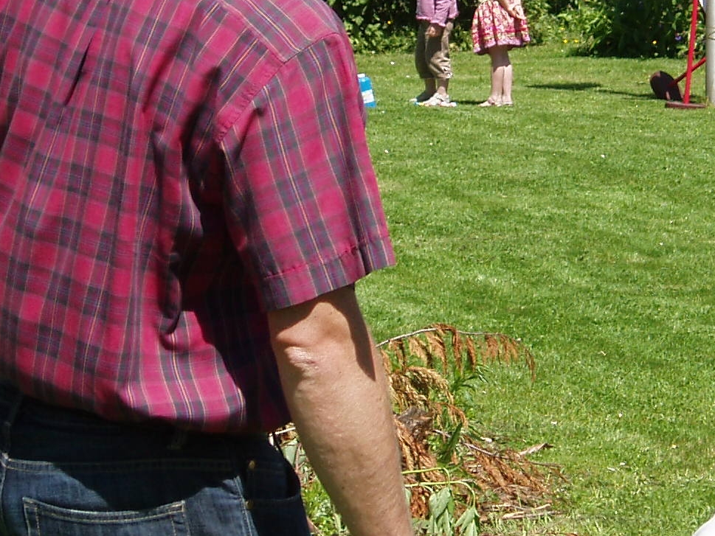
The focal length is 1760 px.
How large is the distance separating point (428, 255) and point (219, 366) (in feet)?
21.9

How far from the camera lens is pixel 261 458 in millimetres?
2322

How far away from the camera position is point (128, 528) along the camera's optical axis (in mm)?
2236

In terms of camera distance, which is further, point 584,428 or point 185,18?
point 584,428

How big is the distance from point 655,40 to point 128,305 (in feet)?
54.7

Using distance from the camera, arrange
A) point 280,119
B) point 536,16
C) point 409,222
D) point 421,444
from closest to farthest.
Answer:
point 280,119 → point 421,444 → point 409,222 → point 536,16

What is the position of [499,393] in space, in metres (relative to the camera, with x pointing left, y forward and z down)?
(-0.53, 6.59, 0.47)

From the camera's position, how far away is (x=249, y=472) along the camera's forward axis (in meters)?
2.29

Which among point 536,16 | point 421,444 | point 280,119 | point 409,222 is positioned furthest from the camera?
point 536,16

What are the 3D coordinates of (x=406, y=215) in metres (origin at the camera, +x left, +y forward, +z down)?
(-0.27, 9.83, -0.29)

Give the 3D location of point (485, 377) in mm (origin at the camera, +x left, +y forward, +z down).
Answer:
(-493, 6727, 422)

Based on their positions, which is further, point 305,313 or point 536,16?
point 536,16

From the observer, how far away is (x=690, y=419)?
6248 mm

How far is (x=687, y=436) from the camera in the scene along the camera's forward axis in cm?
606

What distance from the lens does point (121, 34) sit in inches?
87.4

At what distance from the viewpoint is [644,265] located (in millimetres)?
8692

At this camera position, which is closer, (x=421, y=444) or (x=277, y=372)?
(x=277, y=372)

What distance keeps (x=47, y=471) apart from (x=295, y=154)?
1.72 ft

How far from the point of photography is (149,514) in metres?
2.24

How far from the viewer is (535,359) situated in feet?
23.1

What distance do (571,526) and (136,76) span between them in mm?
3323

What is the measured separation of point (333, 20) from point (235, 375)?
47 cm

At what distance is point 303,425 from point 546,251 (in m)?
6.85
